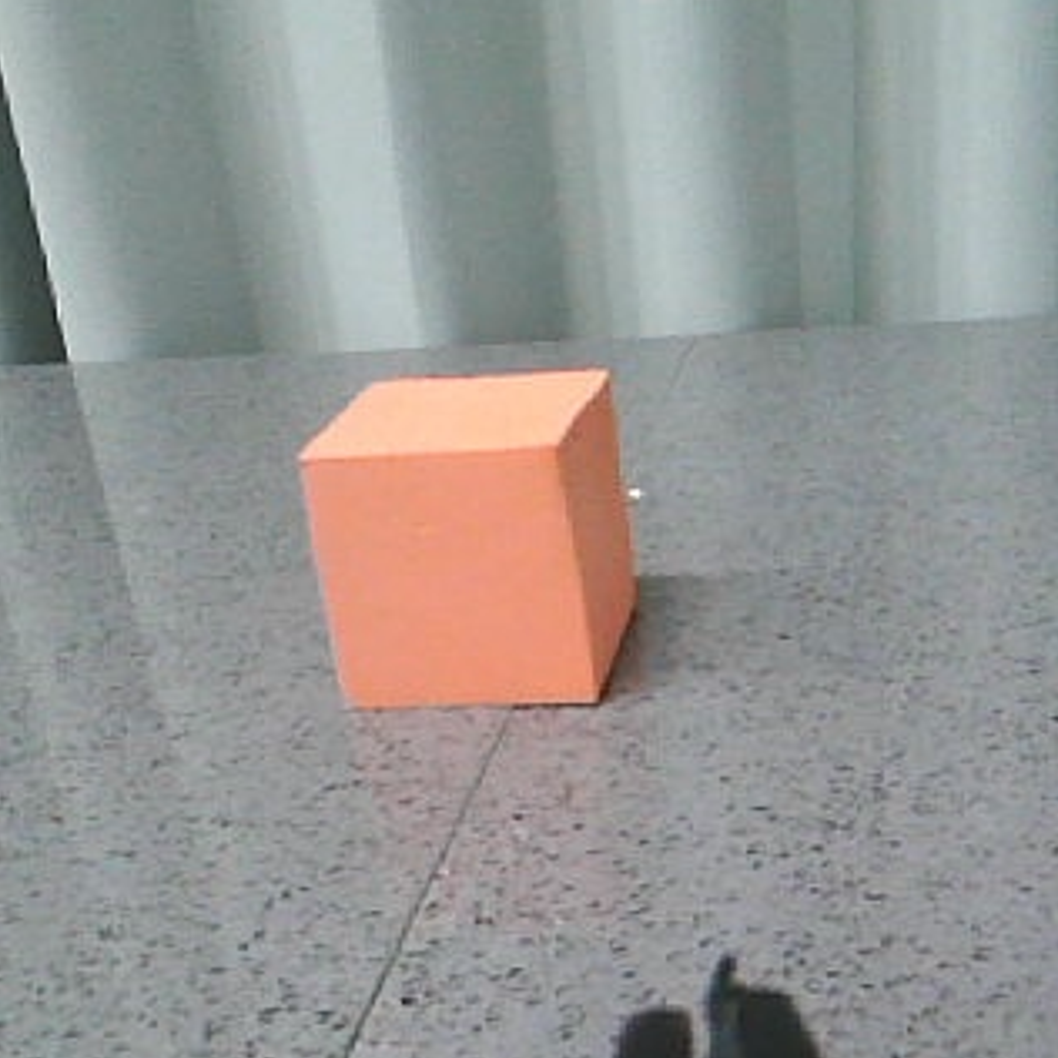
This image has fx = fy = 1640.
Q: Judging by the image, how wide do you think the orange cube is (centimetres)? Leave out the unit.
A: 7.6
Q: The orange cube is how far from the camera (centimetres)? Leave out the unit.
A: 35.9
